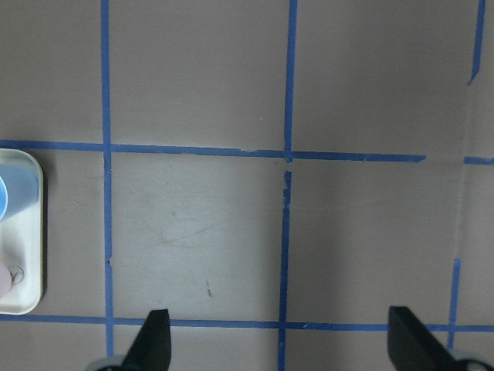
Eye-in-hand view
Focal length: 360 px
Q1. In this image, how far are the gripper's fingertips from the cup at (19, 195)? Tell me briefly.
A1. The gap between the jaw tips and the cup at (19, 195) is about 39.1 centimetres.

